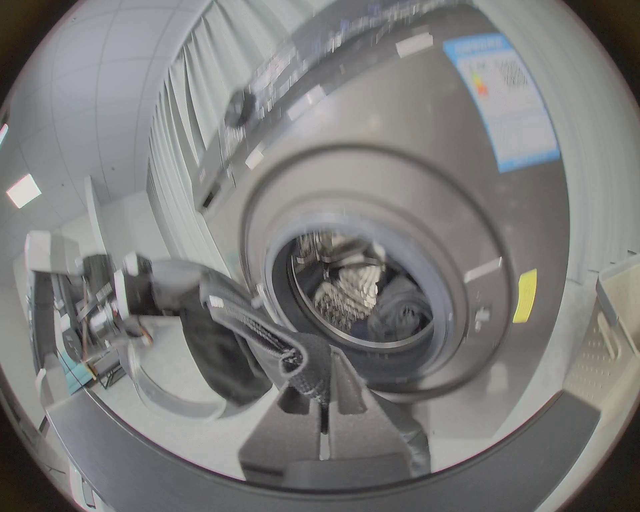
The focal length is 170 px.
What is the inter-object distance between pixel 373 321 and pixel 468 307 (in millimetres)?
318

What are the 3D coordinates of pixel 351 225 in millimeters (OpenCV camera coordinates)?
(33, -33, 186)

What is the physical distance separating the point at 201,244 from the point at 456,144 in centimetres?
182.4

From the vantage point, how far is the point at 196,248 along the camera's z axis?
5.210 ft

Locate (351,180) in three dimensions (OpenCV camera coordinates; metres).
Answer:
(0.032, -0.078, 0.170)

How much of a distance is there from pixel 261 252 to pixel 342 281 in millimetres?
387

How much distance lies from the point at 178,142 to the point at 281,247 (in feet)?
5.401

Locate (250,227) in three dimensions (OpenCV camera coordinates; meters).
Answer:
(-0.127, -0.052, 0.299)

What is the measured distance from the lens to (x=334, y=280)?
64.4 centimetres

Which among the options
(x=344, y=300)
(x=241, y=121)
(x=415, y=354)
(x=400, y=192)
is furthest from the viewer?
(x=344, y=300)

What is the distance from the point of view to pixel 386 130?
4.88 inches

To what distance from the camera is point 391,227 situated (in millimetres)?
166

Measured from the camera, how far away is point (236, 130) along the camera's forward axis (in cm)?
19.7

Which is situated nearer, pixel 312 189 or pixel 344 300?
pixel 312 189

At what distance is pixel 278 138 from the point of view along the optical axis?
17.9 centimetres

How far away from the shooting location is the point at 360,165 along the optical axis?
155mm

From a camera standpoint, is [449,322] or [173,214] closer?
[449,322]

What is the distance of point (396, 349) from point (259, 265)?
1.070 ft

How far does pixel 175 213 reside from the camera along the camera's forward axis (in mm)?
1627

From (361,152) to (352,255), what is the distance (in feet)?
1.416

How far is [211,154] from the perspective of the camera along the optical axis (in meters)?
0.262

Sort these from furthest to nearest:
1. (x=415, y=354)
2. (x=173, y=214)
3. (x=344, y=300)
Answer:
(x=173, y=214) > (x=344, y=300) > (x=415, y=354)

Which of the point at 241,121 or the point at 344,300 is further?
the point at 344,300
